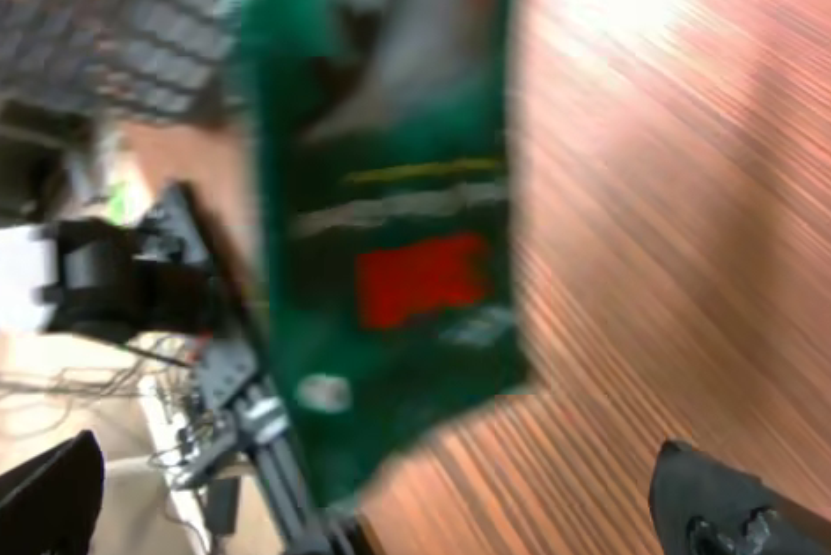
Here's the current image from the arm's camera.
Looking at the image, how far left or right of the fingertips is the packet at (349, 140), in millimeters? left 11
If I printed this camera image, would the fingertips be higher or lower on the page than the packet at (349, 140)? lower
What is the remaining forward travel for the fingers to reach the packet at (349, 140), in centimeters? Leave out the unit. 13.5
